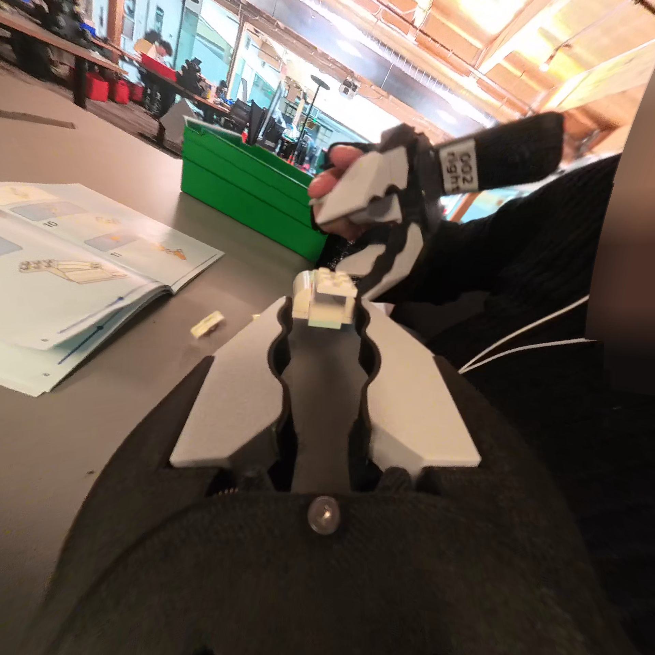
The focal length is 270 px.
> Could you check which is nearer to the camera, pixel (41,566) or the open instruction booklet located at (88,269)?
pixel (41,566)
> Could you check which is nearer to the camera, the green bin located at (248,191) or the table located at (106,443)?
table
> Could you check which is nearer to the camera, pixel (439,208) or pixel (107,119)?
pixel (439,208)
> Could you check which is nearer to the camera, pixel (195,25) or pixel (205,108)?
pixel (205,108)
